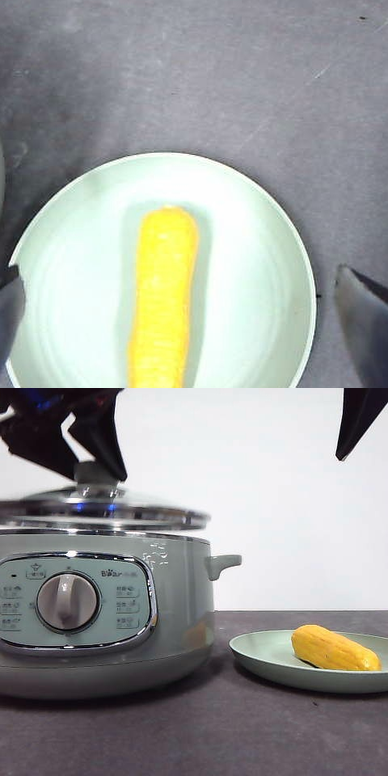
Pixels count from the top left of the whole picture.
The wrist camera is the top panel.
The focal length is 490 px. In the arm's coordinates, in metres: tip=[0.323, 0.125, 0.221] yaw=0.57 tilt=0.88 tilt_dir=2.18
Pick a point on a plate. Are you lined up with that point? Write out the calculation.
Plate: at (260, 250)
Spot straight below the gripper: (190, 380)
Offset right in the picture: about 0.048 m
Offset up in the picture: about 0.082 m
Picture right, in the arm's axes = (cos(yaw), sin(yaw)) = (cos(0.57), sin(0.57)) = (0.842, 0.540)
Picture up, in the arm's axes = (-sin(yaw), cos(yaw)) = (-0.540, 0.842)
Move = offset right * picture right + offset up * picture up = 0.048 * (0.842, 0.540) + 0.082 * (-0.540, 0.842) = (-0.004, 0.095) m
Target = tip + move = (0.323, 0.125) + (-0.004, 0.095) = (0.319, 0.220) m
Distance to move = sqrt((-0.004)^2 + 0.095^2) = 0.095 m
Lined up (within 0.02 m)? 0.095 >= 0.02, so no
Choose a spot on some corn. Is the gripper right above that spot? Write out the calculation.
Corn: at (162, 305)
Spot straight below the gripper: (190, 380)
Offset right in the picture: about -0.017 m
Offset up in the picture: about 0.037 m
Picture right, in the arm's axes = (cos(yaw), sin(yaw)) = (cos(0.57), sin(0.57)) = (0.842, 0.540)
Picture up, in the arm's axes = (-sin(yaw), cos(yaw)) = (-0.540, 0.842)
Move = offset right * picture right + offset up * picture up = -0.017 * (0.842, 0.540) + 0.037 * (-0.540, 0.842) = (-0.034, 0.022) m
Target = tip + move = (0.323, 0.125) + (-0.034, 0.022) = (0.289, 0.147) m
Distance to move = sqrt((-0.034)^2 + 0.022^2) = 0.040 m
Lined up (within 0.02 m)? 0.040 >= 0.02, so no
